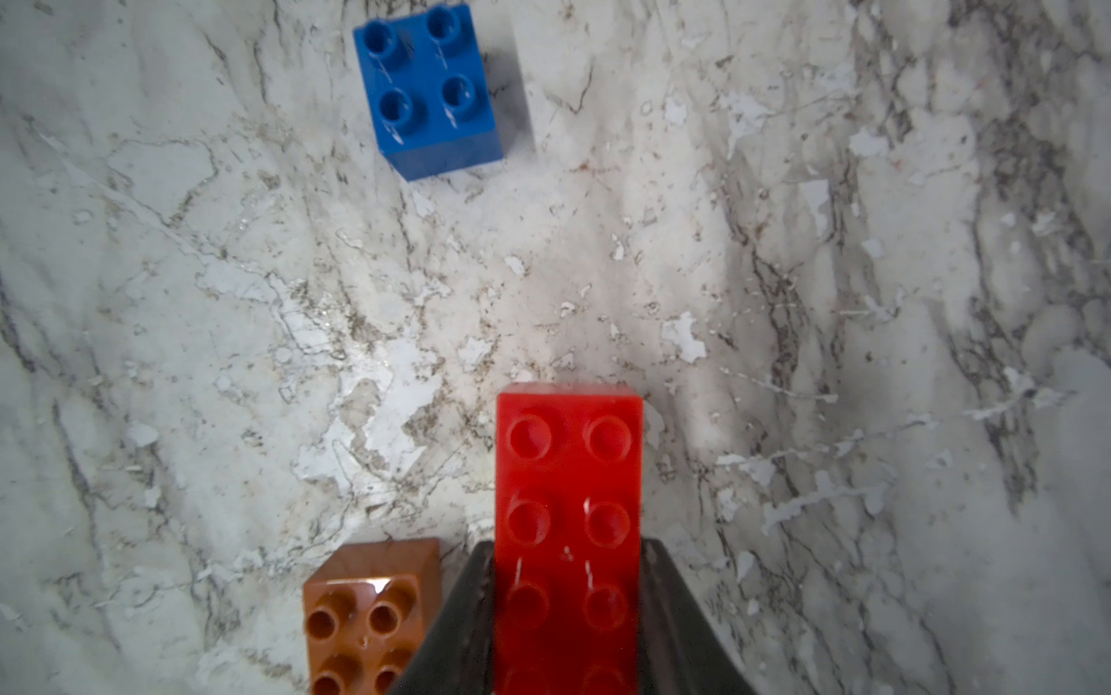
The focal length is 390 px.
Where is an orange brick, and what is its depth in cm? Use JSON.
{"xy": [372, 592], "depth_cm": 10.5}
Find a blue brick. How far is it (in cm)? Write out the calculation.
Location: (418, 54)
Edge pixels: (370, 105), (485, 79)
Span in pixels = √((485 - 370)² + (105 - 79)²) = 118 px
Real span ≈ 3.0 cm
Distance = focal length · real span / span in pixels = 390 · 3.0 / 118 = 9.9 cm
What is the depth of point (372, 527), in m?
0.123
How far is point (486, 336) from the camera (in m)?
0.122
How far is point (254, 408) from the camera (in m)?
0.121
